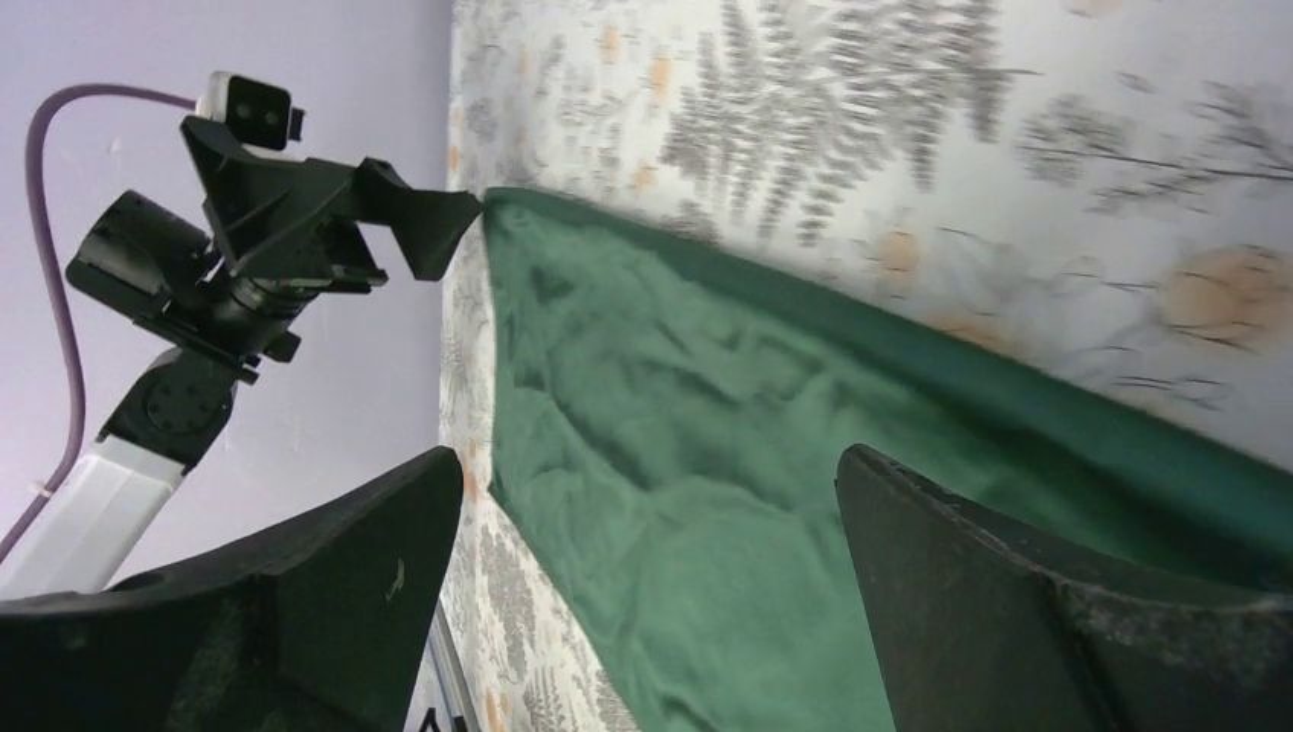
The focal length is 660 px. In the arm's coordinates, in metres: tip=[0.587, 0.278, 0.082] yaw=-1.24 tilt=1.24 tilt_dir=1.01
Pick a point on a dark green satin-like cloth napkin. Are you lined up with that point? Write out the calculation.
Dark green satin-like cloth napkin: pixel (697, 374)
Going straight down, the gripper lands at: (878, 432)
Offset right in the image: about -0.092 m
Offset up in the image: about 0.013 m
Image right, in the arm's axes = (cos(yaw), sin(yaw)) = (cos(-1.24), sin(-1.24)) = (0.325, -0.946)
Image up, in the arm's axes = (-sin(yaw), cos(yaw)) = (0.946, 0.325)
Move = offset right * image right + offset up * image up = -0.092 * (0.325, -0.946) + 0.013 * (0.946, 0.325) = (-0.018, 0.091) m
Goal = tip + move = (0.587, 0.278) + (-0.018, 0.091) = (0.569, 0.369) m
Length of the move = sqrt((-0.018)^2 + 0.091^2) = 0.093 m
Lined up (within 0.02 m)? 0.093 >= 0.02, so no
